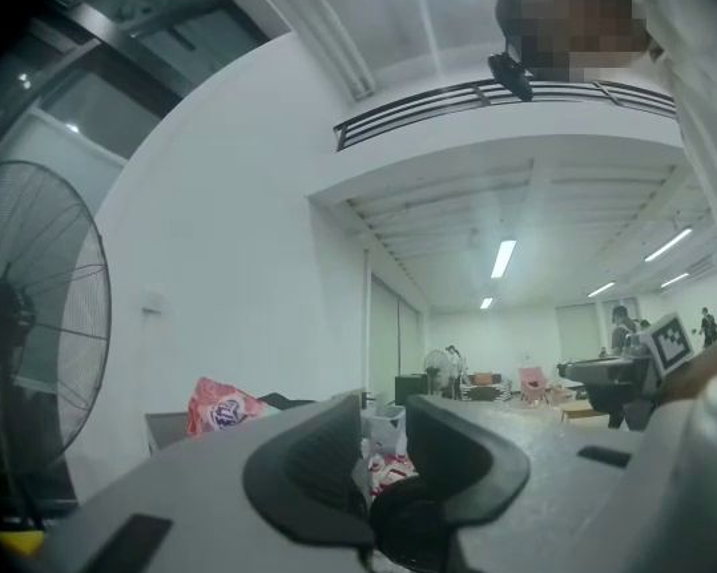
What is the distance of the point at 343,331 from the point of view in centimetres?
201.4

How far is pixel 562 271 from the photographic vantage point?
3087 mm

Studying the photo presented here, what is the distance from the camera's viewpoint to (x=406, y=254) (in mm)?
3226

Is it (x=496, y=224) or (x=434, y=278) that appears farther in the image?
(x=434, y=278)

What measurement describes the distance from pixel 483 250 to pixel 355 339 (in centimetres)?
246.0

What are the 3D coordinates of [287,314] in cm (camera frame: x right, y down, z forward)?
(-51.0, 19.7, 141.2)

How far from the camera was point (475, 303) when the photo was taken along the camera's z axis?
5.627 meters

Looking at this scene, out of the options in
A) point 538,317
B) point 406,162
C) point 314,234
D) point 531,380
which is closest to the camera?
point 406,162

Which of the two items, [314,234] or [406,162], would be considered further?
[314,234]

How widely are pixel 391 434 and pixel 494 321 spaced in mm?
5766

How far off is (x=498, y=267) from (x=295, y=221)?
2769 mm

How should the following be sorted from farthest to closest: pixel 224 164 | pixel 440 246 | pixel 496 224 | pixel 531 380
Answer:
1. pixel 531 380
2. pixel 440 246
3. pixel 496 224
4. pixel 224 164

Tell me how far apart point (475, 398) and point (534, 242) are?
475.6 centimetres

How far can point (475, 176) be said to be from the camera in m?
1.606

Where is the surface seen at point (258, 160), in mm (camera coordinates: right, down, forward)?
(-726, -903, 1262)

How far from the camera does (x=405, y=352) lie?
4.355m

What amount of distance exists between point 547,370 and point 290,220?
24.802 ft

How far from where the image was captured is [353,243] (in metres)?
2.413

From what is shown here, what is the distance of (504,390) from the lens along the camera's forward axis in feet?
14.633

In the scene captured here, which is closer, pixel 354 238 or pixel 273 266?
pixel 273 266

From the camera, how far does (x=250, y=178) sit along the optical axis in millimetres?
1205

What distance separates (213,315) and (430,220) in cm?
236.9

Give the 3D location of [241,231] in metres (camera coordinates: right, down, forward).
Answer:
(-0.718, -0.337, 1.146)
